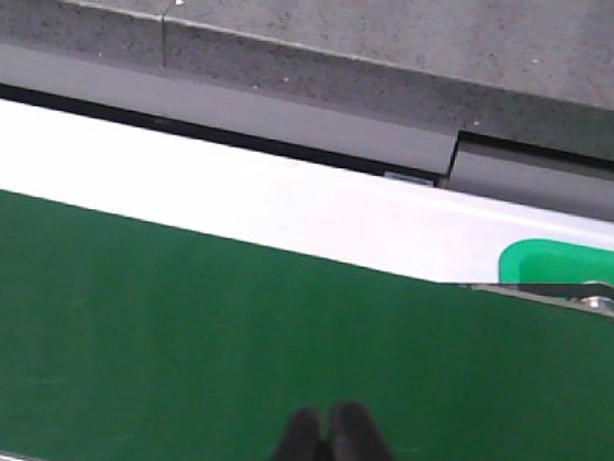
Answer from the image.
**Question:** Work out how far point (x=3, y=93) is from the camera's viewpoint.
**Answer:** 597 mm

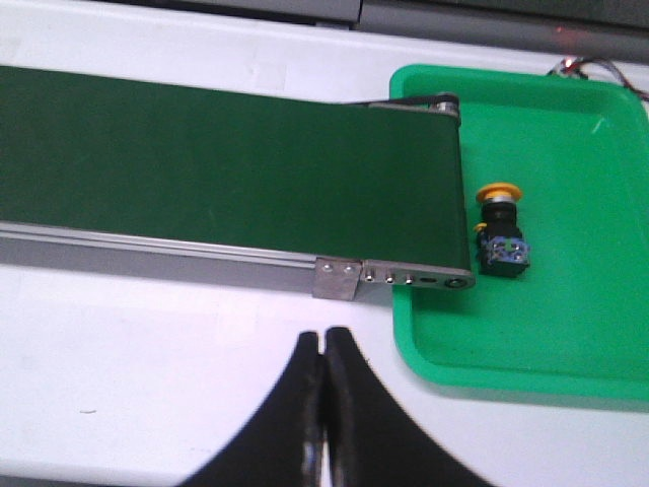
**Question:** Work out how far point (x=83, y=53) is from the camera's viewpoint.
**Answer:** 516 mm

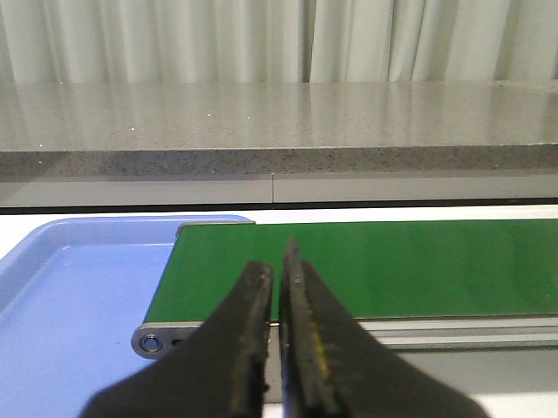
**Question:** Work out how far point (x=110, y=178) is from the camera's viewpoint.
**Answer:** 609 mm

